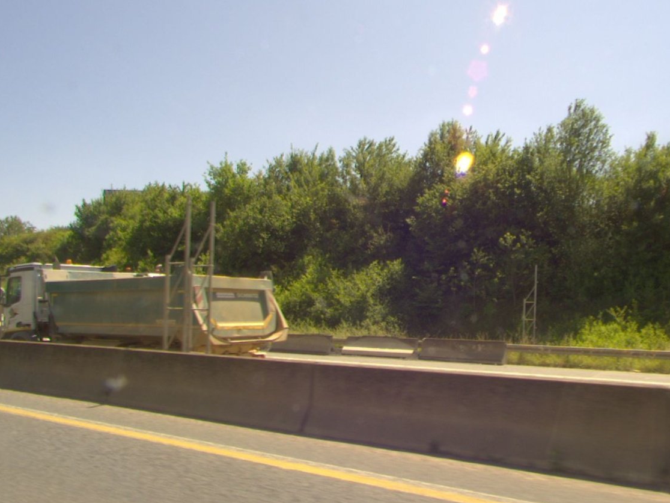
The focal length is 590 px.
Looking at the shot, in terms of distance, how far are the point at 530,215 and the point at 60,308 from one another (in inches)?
969

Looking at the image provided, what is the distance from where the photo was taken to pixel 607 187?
30.5 metres

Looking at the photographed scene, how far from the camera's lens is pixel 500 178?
3311cm

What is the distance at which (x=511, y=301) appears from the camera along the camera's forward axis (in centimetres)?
3164

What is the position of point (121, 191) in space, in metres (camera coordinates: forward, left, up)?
(66.98, 22.39, 5.95)

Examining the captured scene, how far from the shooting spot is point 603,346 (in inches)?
942

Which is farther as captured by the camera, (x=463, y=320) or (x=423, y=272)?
(x=423, y=272)

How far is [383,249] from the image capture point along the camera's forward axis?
1538 inches

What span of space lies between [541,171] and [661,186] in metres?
6.44

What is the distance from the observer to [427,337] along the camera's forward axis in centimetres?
3147

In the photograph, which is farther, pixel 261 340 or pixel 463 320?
pixel 463 320

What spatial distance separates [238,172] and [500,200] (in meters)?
27.8

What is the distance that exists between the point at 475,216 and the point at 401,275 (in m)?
5.58

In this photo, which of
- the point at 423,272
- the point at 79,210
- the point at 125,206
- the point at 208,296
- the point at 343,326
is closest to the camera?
the point at 208,296

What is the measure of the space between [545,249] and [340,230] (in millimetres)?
18786

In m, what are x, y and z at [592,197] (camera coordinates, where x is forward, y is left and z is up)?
(30.36, -13.74, 2.81)

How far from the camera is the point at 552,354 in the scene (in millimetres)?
23424

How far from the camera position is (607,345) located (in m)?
23.9

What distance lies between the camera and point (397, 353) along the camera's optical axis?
26426 mm

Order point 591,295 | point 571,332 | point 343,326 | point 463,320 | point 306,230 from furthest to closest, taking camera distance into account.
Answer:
point 306,230
point 343,326
point 463,320
point 591,295
point 571,332

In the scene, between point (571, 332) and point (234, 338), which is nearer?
point (234, 338)

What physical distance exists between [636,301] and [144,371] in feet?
83.1

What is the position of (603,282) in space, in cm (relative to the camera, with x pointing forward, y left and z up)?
(2925, -1401, -149)
